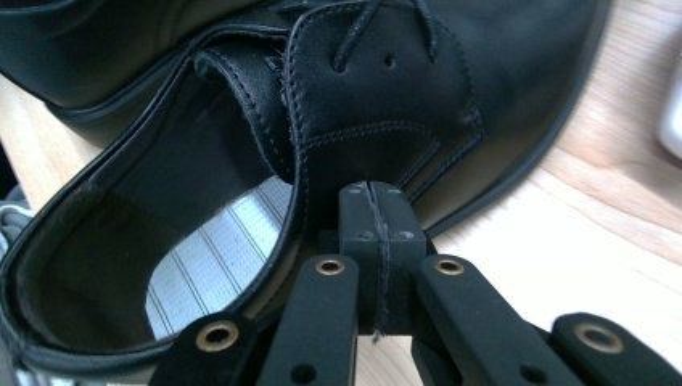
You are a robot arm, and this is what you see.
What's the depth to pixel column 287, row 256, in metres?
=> about 0.094m
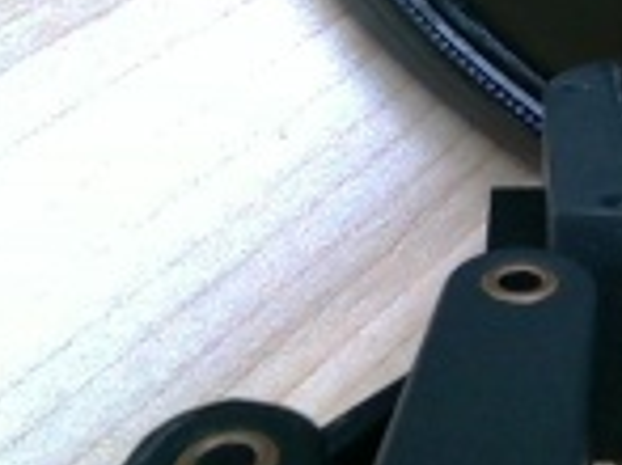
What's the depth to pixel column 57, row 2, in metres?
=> about 0.129m
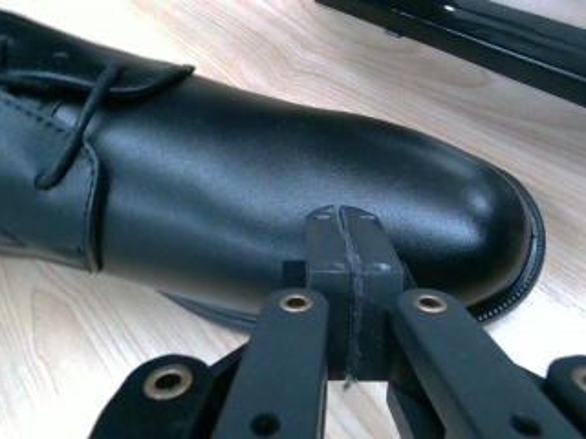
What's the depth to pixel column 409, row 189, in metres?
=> about 0.104m
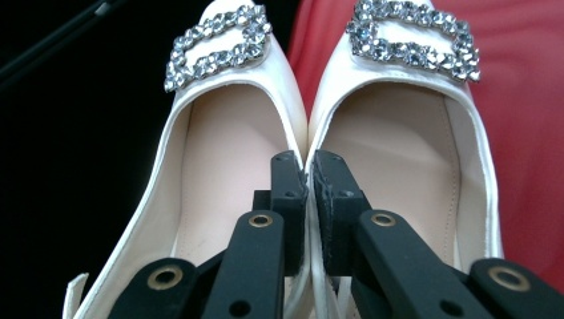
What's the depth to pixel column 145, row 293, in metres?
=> about 0.052m
